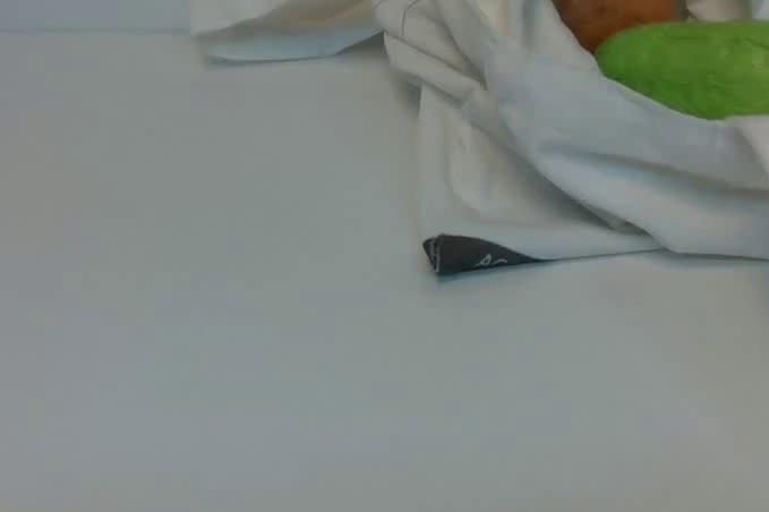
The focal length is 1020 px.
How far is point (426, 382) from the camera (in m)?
0.347
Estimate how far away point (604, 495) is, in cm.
31.0
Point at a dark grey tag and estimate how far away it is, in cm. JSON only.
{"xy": [470, 254], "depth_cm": 38.7}
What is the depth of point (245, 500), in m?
0.307
